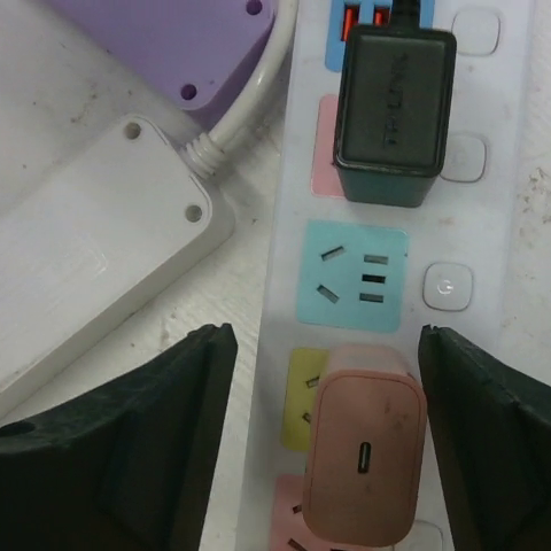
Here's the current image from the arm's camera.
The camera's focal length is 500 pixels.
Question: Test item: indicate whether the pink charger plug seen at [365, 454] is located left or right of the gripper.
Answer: right

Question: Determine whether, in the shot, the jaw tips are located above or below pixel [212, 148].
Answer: below

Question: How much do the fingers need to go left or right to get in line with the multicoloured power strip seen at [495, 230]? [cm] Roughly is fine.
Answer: 5cm right

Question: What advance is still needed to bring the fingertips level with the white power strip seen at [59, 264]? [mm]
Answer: 31mm

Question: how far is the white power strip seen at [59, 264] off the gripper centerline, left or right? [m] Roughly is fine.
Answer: 0.09m left

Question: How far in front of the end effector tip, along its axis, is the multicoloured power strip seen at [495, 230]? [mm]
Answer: 32mm

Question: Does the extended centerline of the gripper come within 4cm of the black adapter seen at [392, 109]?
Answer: nope

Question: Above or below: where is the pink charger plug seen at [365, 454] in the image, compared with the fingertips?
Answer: below

